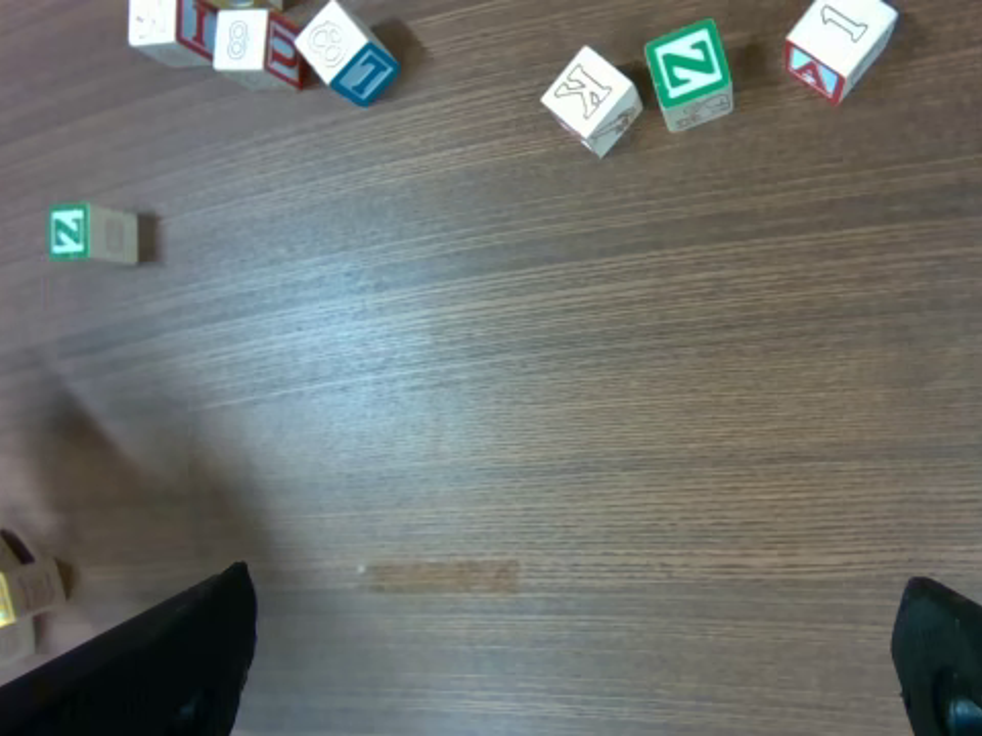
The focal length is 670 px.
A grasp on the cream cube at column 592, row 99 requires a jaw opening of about 3.7 centimeters.
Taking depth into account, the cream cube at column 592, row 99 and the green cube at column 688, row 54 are 4.3 centimeters apart.
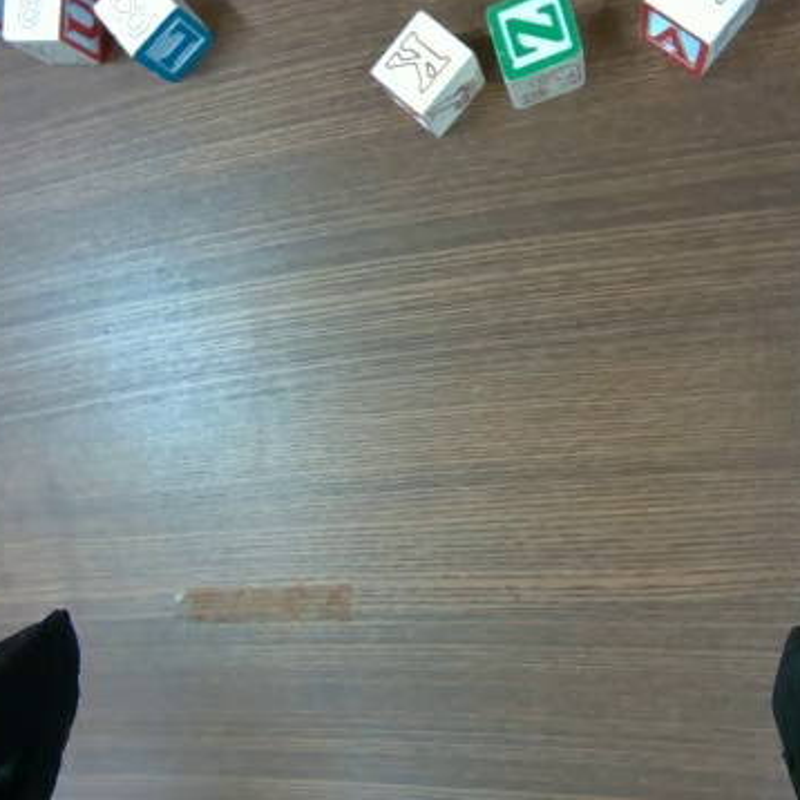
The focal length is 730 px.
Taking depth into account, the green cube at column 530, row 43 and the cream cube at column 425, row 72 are 4.0 centimeters apart.
